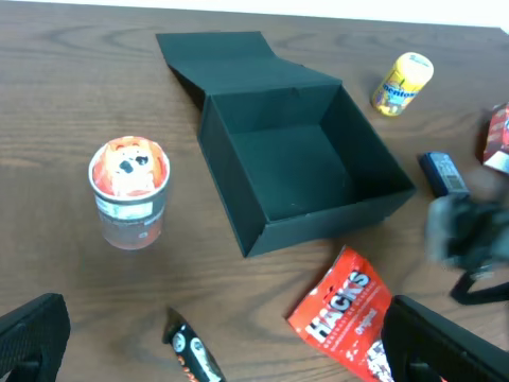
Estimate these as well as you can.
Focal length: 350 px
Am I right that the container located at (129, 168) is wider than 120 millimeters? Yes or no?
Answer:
No
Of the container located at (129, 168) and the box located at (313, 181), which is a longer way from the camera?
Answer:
The box
